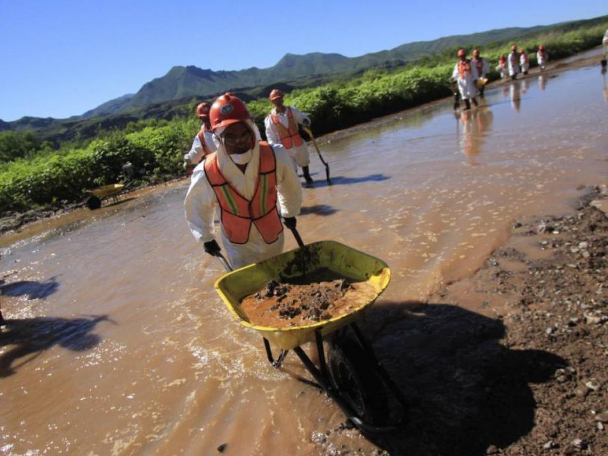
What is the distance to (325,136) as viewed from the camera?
18695 mm

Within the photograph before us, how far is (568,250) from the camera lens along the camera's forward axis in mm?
4105

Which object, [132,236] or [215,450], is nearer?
[215,450]

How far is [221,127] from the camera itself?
115 inches

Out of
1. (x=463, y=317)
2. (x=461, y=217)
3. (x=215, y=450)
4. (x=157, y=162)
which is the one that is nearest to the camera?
(x=215, y=450)

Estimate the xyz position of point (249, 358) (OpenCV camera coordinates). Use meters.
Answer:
(-0.45, 1.07, 3.74)

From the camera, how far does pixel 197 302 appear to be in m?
4.97

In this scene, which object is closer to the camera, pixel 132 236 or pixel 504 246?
pixel 504 246

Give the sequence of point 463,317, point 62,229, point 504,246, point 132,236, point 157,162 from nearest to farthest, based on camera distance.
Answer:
1. point 463,317
2. point 504,246
3. point 132,236
4. point 62,229
5. point 157,162

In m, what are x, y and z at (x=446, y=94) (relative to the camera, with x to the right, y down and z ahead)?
(7.96, -7.44, 25.67)

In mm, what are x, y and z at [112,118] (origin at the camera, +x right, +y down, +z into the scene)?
(-33525, -19168, 79134)

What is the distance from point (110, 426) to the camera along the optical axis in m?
3.26

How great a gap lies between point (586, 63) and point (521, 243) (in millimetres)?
27226

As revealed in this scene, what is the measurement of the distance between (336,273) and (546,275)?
6.07ft

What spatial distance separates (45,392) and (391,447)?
3033mm

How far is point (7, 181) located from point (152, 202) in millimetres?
5031

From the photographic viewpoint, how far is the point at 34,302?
603 cm

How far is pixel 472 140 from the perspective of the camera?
10708mm

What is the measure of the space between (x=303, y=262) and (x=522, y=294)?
177 cm

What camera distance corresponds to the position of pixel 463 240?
5021 millimetres

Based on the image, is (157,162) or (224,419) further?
(157,162)

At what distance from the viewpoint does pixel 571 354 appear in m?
2.80

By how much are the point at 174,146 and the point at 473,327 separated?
14.1 meters
